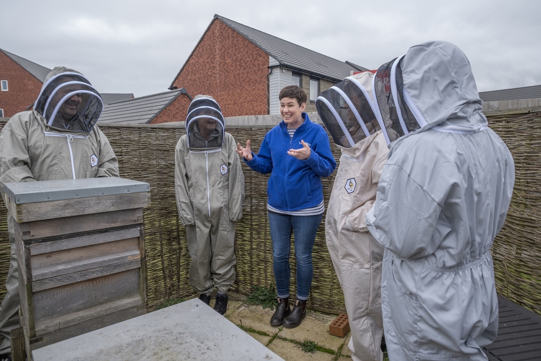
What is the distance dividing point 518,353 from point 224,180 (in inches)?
100

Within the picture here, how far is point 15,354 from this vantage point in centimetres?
212

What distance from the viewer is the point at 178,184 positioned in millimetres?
3357

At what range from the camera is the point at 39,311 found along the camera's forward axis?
5.58 ft

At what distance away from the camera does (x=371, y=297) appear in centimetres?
231

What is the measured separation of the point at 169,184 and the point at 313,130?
1689mm

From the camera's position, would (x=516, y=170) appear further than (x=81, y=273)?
Yes

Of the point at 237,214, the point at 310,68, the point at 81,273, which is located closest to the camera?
the point at 81,273

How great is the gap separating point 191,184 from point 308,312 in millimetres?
1788

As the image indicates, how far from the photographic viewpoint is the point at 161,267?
3.74m

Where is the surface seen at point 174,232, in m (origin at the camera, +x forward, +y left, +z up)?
(3.80, 1.05, -0.57)

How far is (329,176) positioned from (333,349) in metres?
1.53

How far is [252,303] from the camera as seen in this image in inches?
151

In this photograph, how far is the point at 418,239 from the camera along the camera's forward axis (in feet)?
4.60

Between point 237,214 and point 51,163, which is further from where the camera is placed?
point 237,214

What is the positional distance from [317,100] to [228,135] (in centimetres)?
133

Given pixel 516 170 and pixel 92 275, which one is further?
pixel 516 170

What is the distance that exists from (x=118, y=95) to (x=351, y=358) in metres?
49.2

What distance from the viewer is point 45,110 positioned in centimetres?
247

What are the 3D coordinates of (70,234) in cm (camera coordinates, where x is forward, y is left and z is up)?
(179, 103, -28)

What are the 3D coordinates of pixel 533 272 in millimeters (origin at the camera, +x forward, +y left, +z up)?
(2389, -1817, -632)

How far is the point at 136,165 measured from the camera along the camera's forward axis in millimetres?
3461

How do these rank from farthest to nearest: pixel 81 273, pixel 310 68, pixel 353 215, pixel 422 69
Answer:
pixel 310 68
pixel 353 215
pixel 81 273
pixel 422 69
